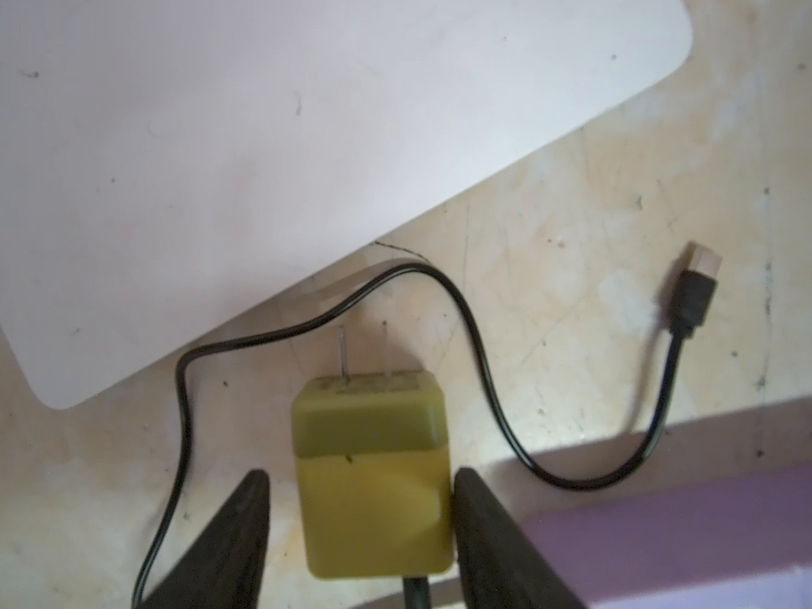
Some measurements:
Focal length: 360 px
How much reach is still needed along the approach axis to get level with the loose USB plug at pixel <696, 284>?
Estimated 3.2 centimetres.
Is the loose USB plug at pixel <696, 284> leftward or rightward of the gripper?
Right, no doubt.
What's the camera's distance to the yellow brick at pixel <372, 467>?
It's 8.9 centimetres away.
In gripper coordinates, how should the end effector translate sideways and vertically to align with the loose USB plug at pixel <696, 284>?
Move 10.0 centimetres to the right and 4.1 centimetres up.
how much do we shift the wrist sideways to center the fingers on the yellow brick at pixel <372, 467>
That's 0.4 centimetres to the right.
